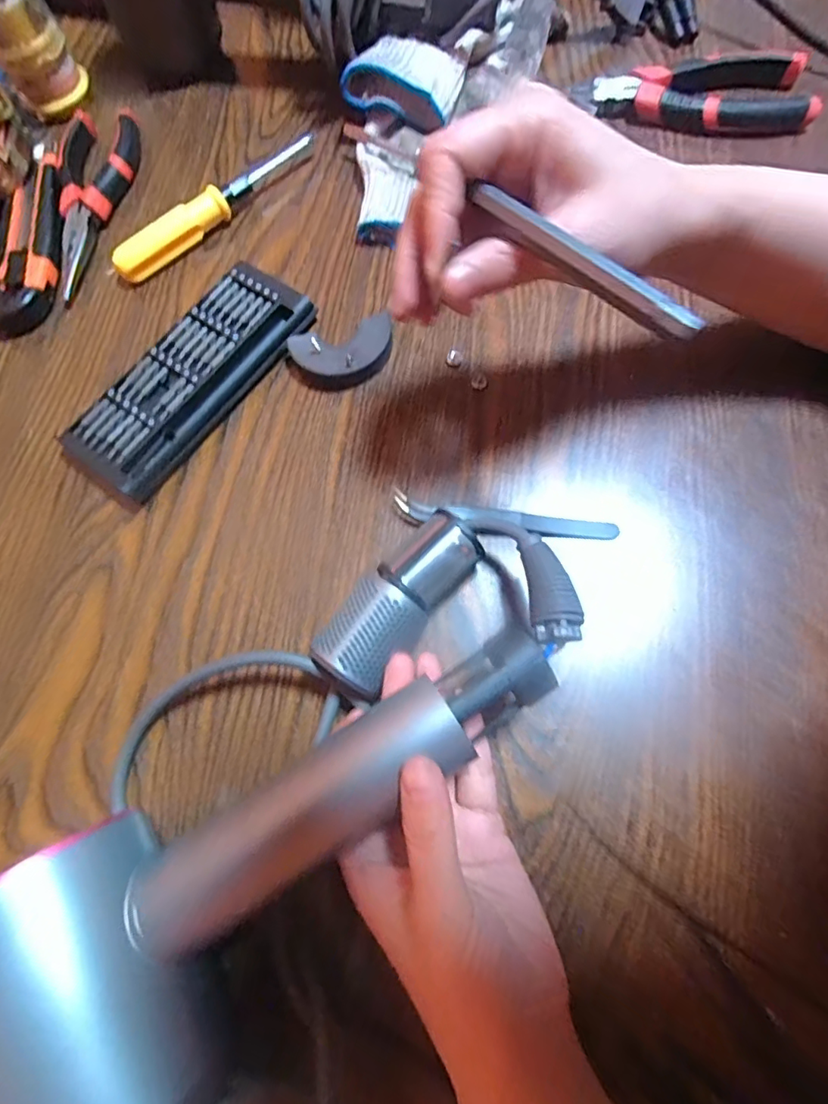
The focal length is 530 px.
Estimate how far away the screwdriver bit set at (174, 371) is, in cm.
31.0
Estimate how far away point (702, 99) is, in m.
0.358
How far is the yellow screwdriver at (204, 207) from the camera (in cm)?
35.4
